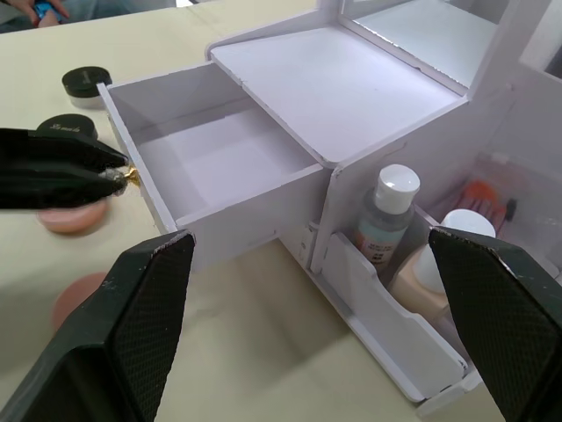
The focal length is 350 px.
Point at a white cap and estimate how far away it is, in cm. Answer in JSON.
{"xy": [399, 180], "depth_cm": 19.8}
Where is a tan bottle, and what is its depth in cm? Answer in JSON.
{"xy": [416, 287], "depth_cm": 19.9}
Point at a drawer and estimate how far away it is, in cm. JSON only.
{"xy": [226, 178], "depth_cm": 24.2}
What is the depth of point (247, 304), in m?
0.269
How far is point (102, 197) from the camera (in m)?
0.200
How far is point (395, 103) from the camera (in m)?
0.234
